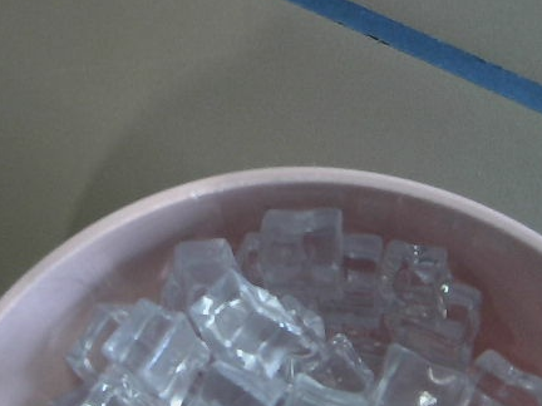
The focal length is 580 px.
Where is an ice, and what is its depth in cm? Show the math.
Location: (156, 343)
Opposite edges: (126, 320), (195, 377)
Apparent size = sqrt((195 - 126)**2 + (377 - 320)**2) = 89 px
True size ~ 2.7 cm
Distance from the camera = focal length * true size / apparent size = 580 * 2.7 / 89 = 17.6 cm
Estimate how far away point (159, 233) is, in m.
0.17
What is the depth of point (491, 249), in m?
0.15
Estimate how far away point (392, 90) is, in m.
0.23
